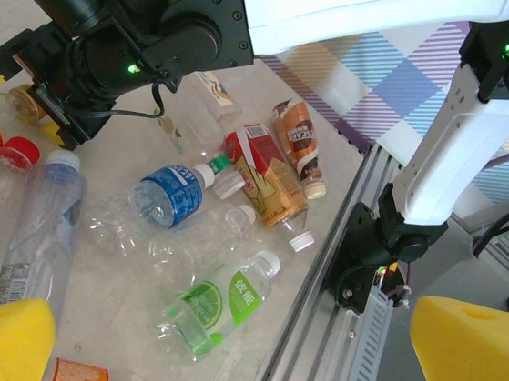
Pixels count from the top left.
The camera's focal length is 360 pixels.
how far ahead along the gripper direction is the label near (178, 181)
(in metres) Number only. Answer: 0.280
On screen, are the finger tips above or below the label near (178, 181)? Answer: below
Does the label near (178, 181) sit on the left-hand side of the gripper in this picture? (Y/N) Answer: Y
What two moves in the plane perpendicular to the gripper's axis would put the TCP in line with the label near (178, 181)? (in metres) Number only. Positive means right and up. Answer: -0.055, -0.097
